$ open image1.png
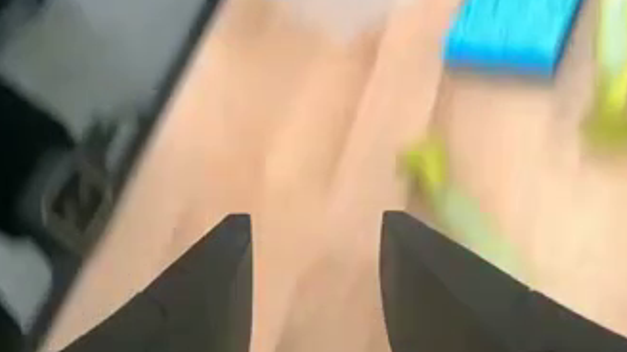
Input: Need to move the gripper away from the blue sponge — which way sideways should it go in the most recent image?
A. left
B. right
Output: A
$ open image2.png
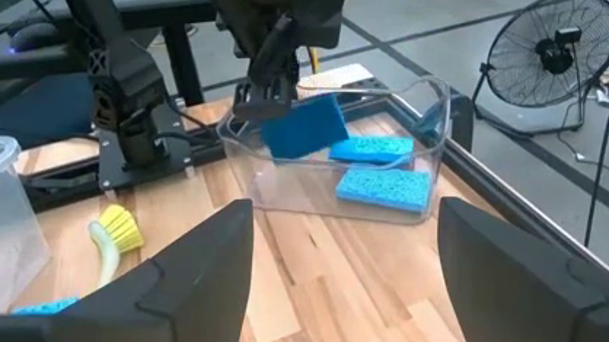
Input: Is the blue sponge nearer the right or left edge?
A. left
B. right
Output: B
